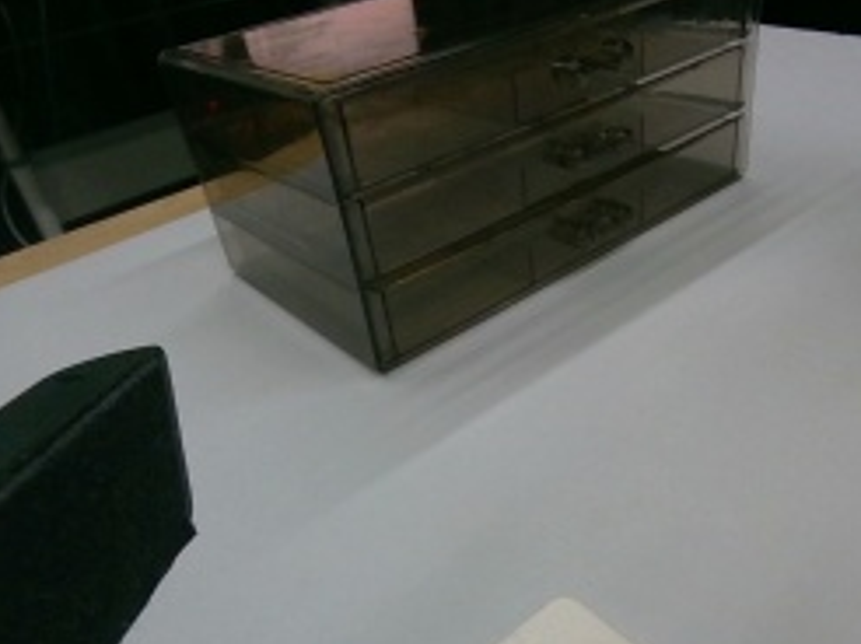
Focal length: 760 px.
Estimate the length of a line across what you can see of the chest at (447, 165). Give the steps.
Real span ≈ 25.9 cm
Endpoints: (222, 224), (750, 86)
Span in pixels = sqrt((750 - 222)^2 + (224 - 86)^2) = 546 px
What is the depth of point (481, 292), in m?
0.309
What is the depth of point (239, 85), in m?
0.269
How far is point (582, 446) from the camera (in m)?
0.252
